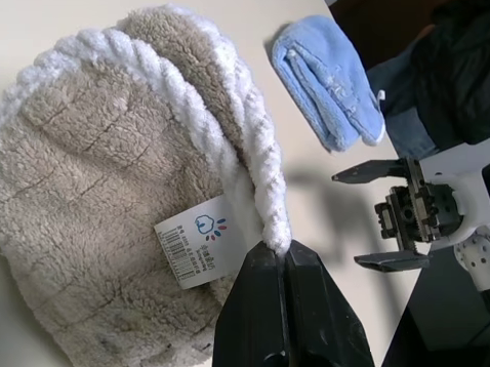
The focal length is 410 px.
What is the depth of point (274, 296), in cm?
8.7
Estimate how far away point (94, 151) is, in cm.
12.2
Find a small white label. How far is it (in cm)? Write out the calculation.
Position in the image: (199, 248)
Opposite edges: (189, 209), (219, 278)
Size in the image = √((219 - 189)² + (278 - 209)²) = 75 px
Real size ≈ 2.4 cm
Depth = focal length × real size / size in the image = 410 × 2.4 / 75 = 13.1 cm
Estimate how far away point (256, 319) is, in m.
0.080
